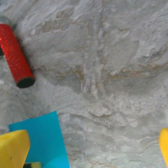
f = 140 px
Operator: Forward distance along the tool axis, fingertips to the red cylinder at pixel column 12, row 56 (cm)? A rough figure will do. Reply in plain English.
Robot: The forward offset of the red cylinder at pixel column 12, row 56 from the gripper's fingertips along the gripper's axis is 24 cm.
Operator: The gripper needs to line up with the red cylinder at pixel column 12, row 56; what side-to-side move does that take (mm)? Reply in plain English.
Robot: Measured left/right from the fingertips, the red cylinder at pixel column 12, row 56 sits 183 mm to the left.
